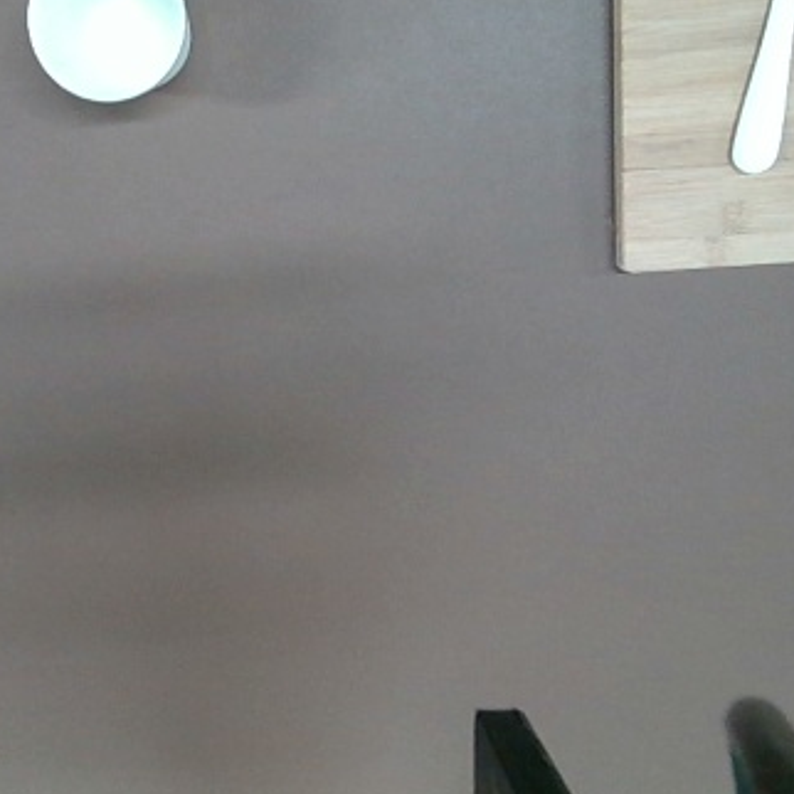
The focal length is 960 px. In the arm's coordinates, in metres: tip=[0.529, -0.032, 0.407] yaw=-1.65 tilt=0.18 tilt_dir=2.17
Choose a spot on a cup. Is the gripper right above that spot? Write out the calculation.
Cup: at (109, 18)
Spot straight below the gripper: (328, 322)
Error right in the picture: about -0.110 m
Error up in the picture: about 0.166 m
Picture right, in the arm's axes = (cos(yaw), sin(yaw)) = (cos(-1.65), sin(-1.65)) = (-0.079, -0.997)
Picture up, in the arm's axes = (-sin(yaw), cos(yaw)) = (0.997, -0.079)
Move = error right * picture right + error up * picture up = -0.110 * (-0.079, -0.997) + 0.166 * (0.997, -0.079) = (0.174, 0.097) m
Target = tip + move = (0.529, -0.032) + (0.174, 0.097) = (0.703, 0.065) m
Distance to move = sqrt(0.174^2 + 0.097^2) = 0.199 m
Lined up (within 0.02 m)? 0.199 >= 0.02, so no
